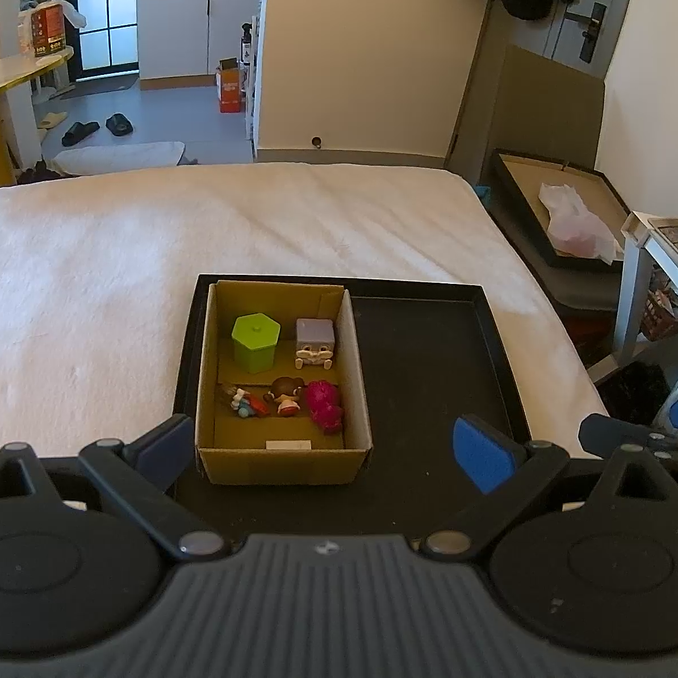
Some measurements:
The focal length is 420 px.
narrower than 1 inch, the green hexagonal container? Reply YES or NO.
NO
What would the green hexagonal container measure tip to tip, in inches?
2.8
depth from camera for the pale blanket at 32,312
Give it in inches.
20.9
